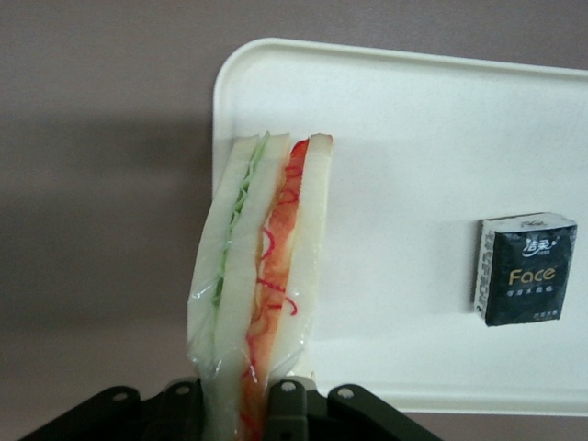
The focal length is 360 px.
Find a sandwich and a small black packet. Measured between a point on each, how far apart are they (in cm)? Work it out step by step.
Sandwich: pixel (262, 276), depth ≈ 13.0 cm
Small black packet: pixel (527, 270), depth ≈ 24.0 cm
Offset across the image ≈ 17.0 cm
Depth offset = 24.0 - 13.0 = 11.0 cm
Distance = √(offset across the image² + depth offset²) = √(17.0² + 11.0²) = 20.2 cm
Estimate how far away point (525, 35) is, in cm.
21.6
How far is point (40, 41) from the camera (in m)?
0.209
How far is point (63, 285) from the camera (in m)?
0.259
